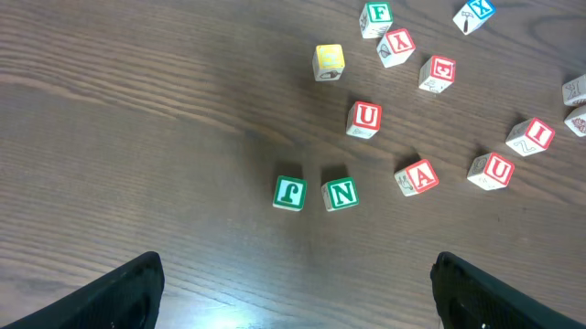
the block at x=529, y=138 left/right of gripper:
Right.
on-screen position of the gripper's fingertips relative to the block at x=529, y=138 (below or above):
Below.
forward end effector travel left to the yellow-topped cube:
28.8 cm.
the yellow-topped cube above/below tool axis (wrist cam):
Up: 2.8 cm.
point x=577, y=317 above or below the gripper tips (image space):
Below.
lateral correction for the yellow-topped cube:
Right.
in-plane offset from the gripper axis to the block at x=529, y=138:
Right: 27.4 cm, down: 5.1 cm.
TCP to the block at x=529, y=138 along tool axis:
25.2 cm.
